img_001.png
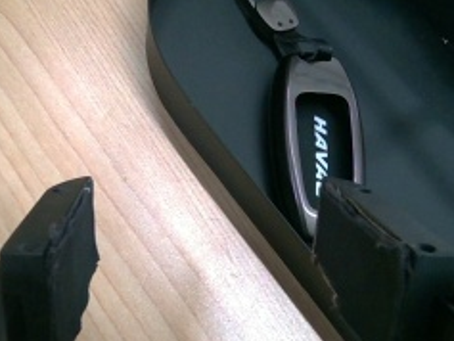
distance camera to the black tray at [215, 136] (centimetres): 16.8
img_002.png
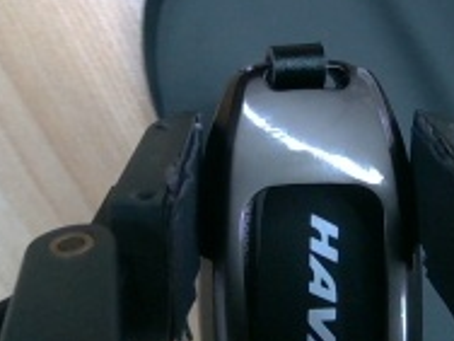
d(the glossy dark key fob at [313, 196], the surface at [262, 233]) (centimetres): 1.0
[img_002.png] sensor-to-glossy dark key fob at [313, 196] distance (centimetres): 8.3
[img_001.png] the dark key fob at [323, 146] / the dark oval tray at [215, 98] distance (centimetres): 5.5
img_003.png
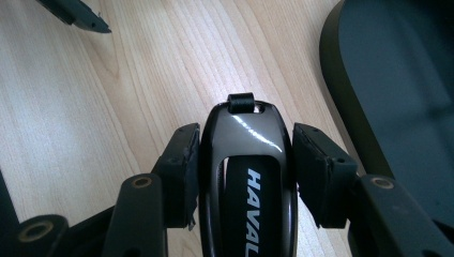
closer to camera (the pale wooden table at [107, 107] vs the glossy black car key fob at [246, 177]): glossy black car key fob
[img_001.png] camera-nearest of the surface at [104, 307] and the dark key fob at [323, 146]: surface at [104, 307]
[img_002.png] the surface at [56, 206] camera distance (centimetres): 18.8
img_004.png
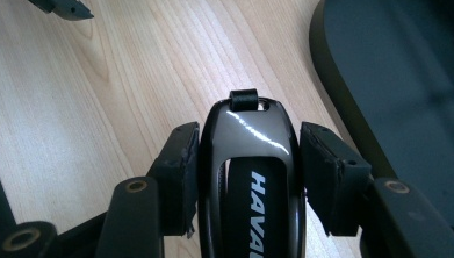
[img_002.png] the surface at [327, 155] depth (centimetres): 7.9
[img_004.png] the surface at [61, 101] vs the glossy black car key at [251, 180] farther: surface at [61, 101]
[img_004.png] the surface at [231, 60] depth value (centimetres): 21.7
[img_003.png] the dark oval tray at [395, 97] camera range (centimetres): 21.7
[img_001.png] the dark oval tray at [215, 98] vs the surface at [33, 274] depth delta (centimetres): 14.0
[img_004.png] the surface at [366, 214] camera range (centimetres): 6.6
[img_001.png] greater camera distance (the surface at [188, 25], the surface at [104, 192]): surface at [188, 25]
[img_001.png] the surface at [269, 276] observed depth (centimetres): 18.1
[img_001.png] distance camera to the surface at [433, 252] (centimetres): 7.4
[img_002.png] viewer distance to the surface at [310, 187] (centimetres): 8.3
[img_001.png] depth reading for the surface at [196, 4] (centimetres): 22.0
